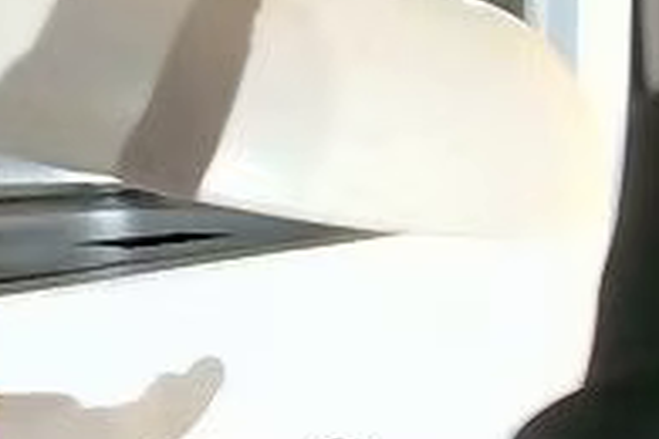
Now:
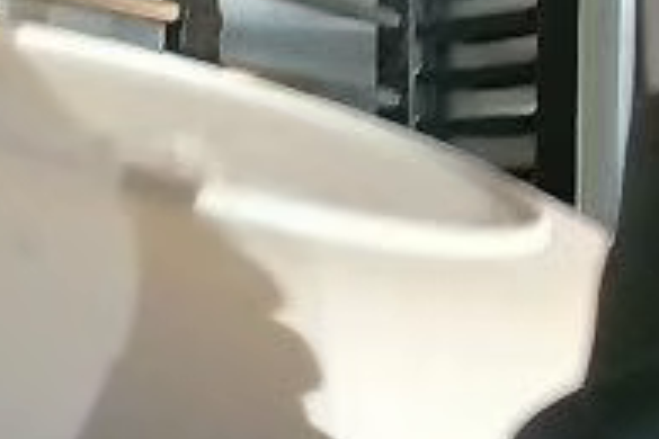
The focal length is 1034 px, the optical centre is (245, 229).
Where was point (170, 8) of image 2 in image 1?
out of view
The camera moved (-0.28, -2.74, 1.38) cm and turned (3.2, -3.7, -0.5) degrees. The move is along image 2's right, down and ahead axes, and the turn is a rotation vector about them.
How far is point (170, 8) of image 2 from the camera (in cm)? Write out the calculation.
In image 1: out of view, so can't triangulate
Estimated depth ≈ 26.1 cm
